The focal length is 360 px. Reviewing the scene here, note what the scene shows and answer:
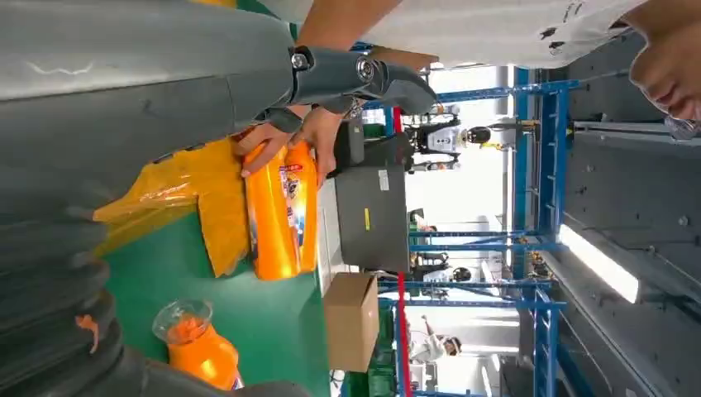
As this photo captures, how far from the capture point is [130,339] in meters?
0.337

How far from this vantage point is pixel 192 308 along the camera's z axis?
1.271 feet

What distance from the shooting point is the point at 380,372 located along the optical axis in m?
2.754

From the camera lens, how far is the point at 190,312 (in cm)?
38.0

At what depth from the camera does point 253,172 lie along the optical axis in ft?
1.744

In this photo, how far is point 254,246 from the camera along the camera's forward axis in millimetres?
559
